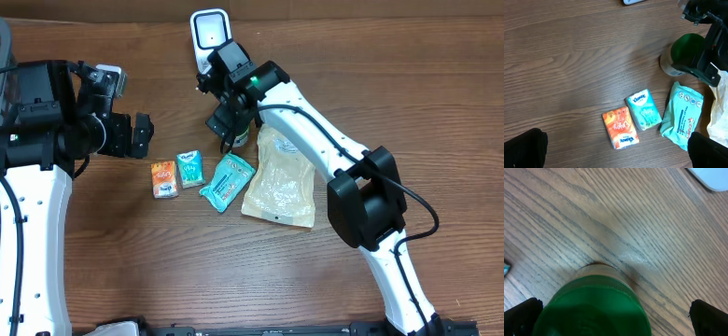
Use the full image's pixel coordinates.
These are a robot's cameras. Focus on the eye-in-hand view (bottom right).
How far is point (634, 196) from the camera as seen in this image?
0.539 ft

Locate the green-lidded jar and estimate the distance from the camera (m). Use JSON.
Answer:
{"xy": [593, 307], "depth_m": 0.073}

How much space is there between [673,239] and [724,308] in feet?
0.351

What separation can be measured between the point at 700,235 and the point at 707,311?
0.119 metres

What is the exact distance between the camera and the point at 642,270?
0.169 m

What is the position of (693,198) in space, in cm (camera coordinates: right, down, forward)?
(8.9, -6.1, 17.0)

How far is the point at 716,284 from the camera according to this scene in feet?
0.582

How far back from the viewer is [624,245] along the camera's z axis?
0.544 ft

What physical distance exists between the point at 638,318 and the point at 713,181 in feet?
0.536

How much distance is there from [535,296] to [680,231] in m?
0.174

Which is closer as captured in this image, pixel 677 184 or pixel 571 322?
pixel 571 322

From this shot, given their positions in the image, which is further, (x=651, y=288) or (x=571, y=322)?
(x=651, y=288)

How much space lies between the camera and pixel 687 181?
0.169 meters

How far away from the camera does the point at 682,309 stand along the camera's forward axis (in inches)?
6.88

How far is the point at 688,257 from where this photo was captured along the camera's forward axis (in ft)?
0.567

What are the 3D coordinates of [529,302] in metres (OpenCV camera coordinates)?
(-0.048, 0.028, 0.085)

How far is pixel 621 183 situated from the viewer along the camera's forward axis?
163 mm
